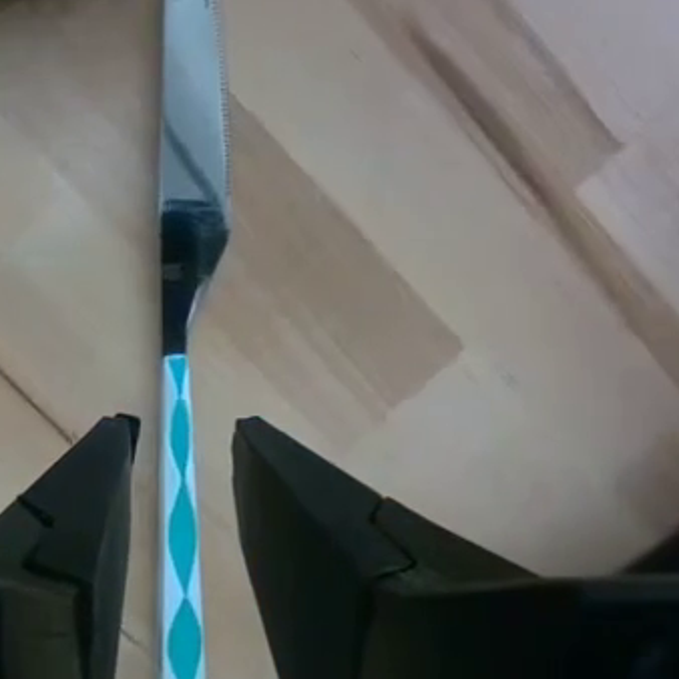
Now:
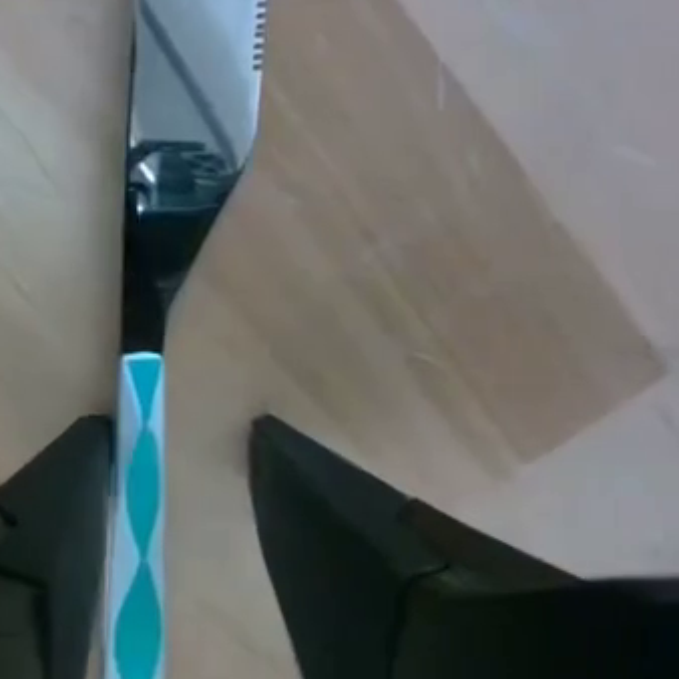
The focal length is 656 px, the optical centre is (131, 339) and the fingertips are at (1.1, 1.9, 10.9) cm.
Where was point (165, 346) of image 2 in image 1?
[187, 349]
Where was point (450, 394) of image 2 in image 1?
[343, 369]
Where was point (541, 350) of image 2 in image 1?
[391, 339]
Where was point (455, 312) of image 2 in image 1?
[341, 320]
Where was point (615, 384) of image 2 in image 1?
[437, 357]
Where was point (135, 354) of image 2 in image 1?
[171, 355]
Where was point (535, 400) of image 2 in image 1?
[392, 370]
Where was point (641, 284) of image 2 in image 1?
[441, 298]
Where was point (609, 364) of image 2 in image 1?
[431, 345]
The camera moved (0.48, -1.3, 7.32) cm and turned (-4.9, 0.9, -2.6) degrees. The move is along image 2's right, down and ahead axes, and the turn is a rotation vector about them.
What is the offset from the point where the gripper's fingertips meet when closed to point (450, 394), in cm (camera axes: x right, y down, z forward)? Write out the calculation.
In image 1: (343, 369)
Lens distortion: small
With the camera's turn undone = (343, 369) rotated by (4.9, -0.9, 2.6) degrees = (331, 322)
Parallax in x = 331 − 450 = -119 px
Pixels from centre = 331 − 131 = 200 px
Depth = (focal length × move right − pixels from centre × move ahead) ÷ parallax = (656 × 0.48 − 200 × 7.32) ÷ (-119) = (314.88 − 1464) ÷ (-119) = -1149.12 ÷ (-119) = 9.7 cm
Right of the camera = (x − centre x) × depth ÷ focal length = (450 − 131) × 9.7 ÷ 656 = 4.7 cm
Down from the camera = (y − centre y) × depth ÷ focal length = (394 − 339) × 9.7 ÷ 656 = 0.8 cm
Offset = (right, down, depth) − fingertips = (4.7, 0.8, 9.7) − (1.1, 1.9, 10.9) = (3.6, -1.1, -1.2) cm
Would the fingertips close on that exact spot? maybe
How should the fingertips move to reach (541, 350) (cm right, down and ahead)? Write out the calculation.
In image 1: (391, 339)
Lens distortion: small
With the camera's turn undone = (391, 339) rotated by (4.9, -0.9, 2.6) degrees = (381, 295)
Parallax in x = 381 − 541 = -160 px
Pixels from centre = 381 − 131 = 250 px
Depth = (focal length × move right − pixels from centre × move ahead) ÷ parallax = (656 × 0.48 − 250 × 7.32) ÷ (-160) = (314.88 − 1830) ÷ (-160) = -1515.12 ÷ (-160) = 9.5 cm
Right of the camera = (x − centre x) × depth ÷ focal length = (541 − 131) × 9.5 ÷ 656 = 5.9 cm
Down from the camera = (y − centre y) × depth ÷ focal length = (350 − 339) × 9.5 ÷ 656 = 0.2 cm
Offset = (right, down, depth) − fingertips = (5.9, 0.2, 9.5) − (1.1, 1.9, 10.9) = (4.8, -1.7, -1.4) cm
Would the fingertips close on that exact spot? no
